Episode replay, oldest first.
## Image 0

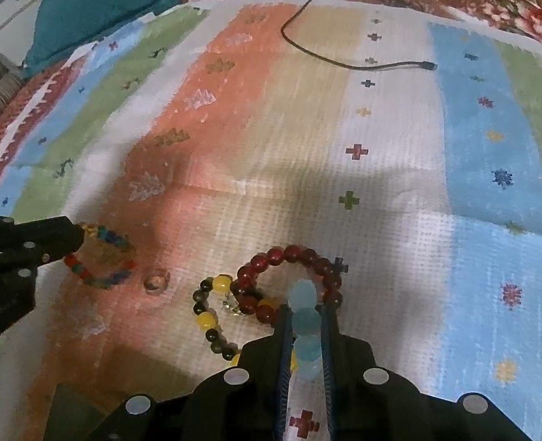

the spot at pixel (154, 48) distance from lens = 0.456 metres
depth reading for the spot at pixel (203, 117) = 0.335 metres
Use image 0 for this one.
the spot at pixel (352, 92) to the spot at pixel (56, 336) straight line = 0.381 metres
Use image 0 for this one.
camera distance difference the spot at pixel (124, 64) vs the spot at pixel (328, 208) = 0.199 metres
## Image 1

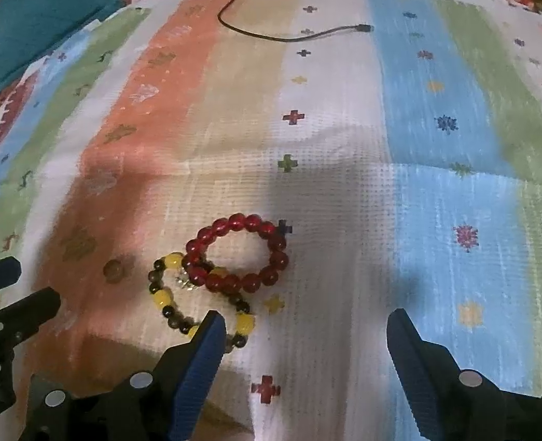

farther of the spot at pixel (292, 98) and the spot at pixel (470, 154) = the spot at pixel (292, 98)
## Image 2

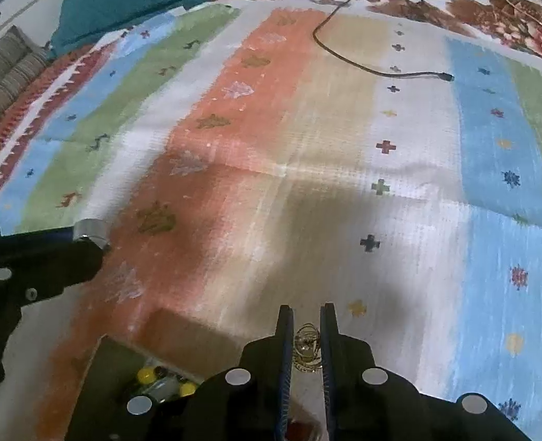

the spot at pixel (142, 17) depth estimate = 0.569 metres
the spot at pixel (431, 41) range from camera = 0.423 metres
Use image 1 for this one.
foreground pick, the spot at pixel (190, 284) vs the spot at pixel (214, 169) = the spot at pixel (190, 284)
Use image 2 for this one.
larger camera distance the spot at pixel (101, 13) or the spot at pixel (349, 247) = the spot at pixel (101, 13)
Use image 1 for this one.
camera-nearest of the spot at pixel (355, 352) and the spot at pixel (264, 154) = the spot at pixel (355, 352)
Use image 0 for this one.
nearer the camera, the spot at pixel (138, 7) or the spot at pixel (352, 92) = the spot at pixel (352, 92)
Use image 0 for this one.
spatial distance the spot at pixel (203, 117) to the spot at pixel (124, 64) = 0.258 metres
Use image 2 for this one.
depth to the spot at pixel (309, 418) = 0.187 metres
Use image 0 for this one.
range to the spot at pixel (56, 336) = 0.221 metres
